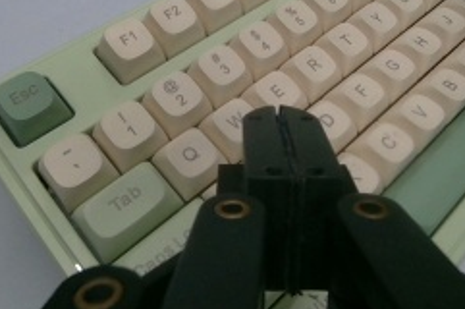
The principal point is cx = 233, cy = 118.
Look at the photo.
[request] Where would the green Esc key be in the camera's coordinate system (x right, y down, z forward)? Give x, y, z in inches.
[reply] -2.4, -0.1, 5.0
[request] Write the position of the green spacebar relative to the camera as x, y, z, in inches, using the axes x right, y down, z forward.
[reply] 2.5, 0.8, 5.2
